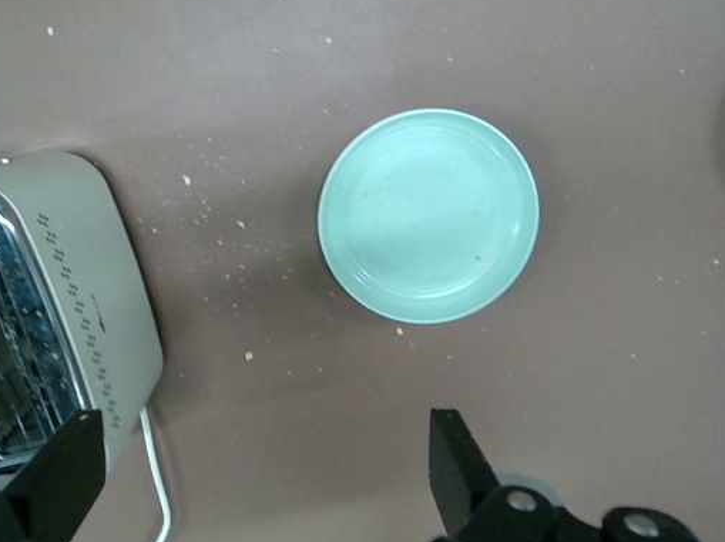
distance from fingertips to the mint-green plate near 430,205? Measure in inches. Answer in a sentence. The mint-green plate near 430,205 lies roughly 15.0 inches from the fingertips.
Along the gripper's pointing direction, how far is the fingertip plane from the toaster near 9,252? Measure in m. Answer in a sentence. Ignoring sideways offset, the toaster near 9,252 is ahead of the fingertips along the tool axis by 0.184 meters.
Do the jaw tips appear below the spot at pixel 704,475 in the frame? No.
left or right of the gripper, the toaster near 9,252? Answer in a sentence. To bring the tool in line with the toaster near 9,252, nudge it left.
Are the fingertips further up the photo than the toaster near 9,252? No.
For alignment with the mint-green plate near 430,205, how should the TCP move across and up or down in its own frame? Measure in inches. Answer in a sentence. To center the mint-green plate near 430,205 on the tool axis, the gripper moves 5.1 inches to the right and 1.5 inches up.
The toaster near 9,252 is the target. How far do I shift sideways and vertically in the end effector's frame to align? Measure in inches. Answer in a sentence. To center the toaster near 9,252 on the tool axis, the gripper moves 6.9 inches to the left and 0.8 inches up.
